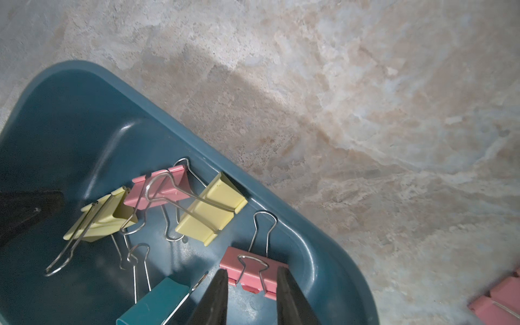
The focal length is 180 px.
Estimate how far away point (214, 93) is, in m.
0.163
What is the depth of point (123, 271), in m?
0.170
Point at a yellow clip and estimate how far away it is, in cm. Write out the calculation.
Position in the image: (221, 192)
Edge pixels: (189, 236), (234, 186)
Span in pixels = √((234 - 189)² + (236 - 186)²) = 67 px
Physical span ≈ 5.2 cm
Depth = focal length × physical span / span in pixels = 180 × 5.2 / 67 = 14.0 cm
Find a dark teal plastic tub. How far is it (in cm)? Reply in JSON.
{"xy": [85, 136], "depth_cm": 15.1}
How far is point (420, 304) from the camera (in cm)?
13.4
